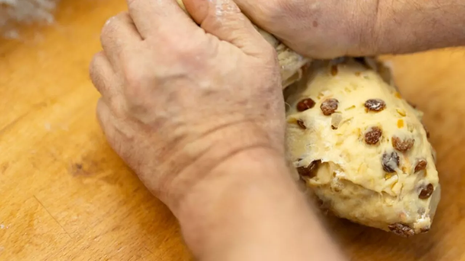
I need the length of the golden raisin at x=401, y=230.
Approximately 14 mm
